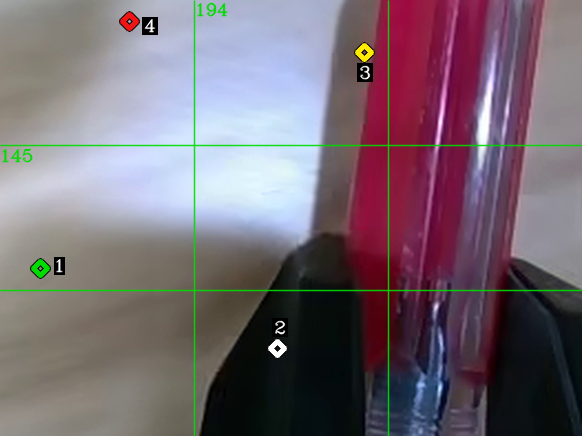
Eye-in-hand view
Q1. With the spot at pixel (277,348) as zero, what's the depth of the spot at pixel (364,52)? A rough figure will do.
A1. approx. 0.05 m

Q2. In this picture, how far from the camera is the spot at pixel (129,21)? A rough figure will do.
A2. approx. 0.15 m

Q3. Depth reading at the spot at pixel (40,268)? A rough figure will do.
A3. approx. 0.14 m

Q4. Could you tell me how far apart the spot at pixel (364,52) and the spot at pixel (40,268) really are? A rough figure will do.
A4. approx. 0.06 m

